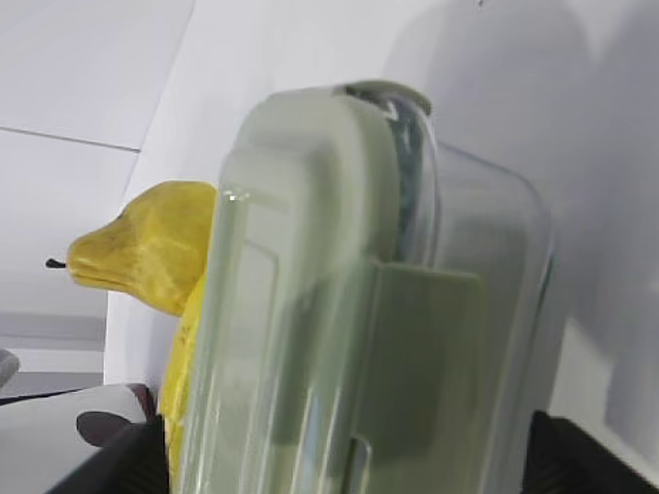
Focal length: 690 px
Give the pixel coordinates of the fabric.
not visible

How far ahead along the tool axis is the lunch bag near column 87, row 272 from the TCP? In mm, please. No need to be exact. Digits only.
not found

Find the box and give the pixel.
column 361, row 399

